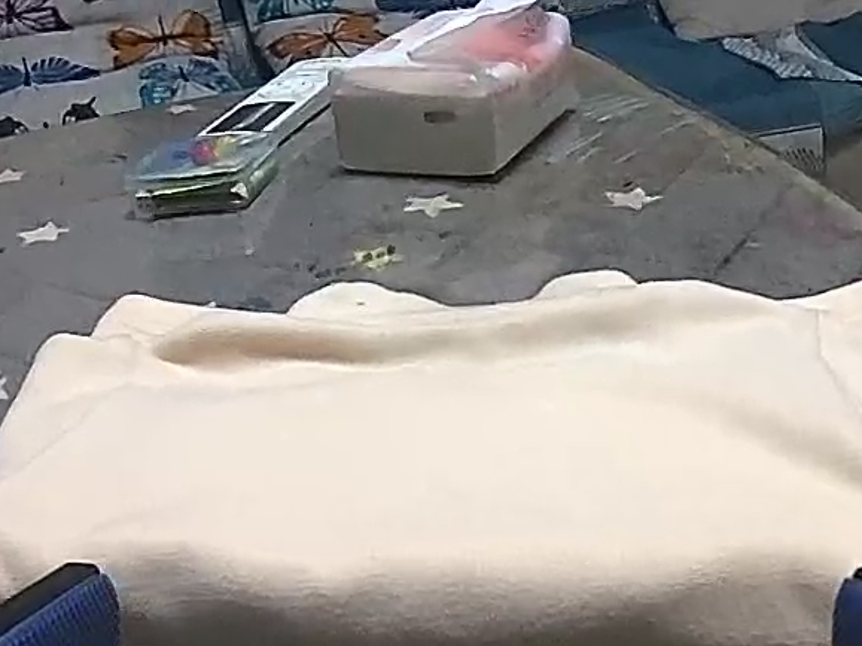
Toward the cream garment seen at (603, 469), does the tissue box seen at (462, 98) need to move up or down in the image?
down
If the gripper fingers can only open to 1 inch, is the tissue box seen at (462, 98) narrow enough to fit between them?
Nope
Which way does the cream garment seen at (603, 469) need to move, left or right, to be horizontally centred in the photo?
left
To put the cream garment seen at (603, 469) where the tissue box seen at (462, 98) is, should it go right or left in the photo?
left
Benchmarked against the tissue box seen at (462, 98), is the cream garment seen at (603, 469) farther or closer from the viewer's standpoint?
closer
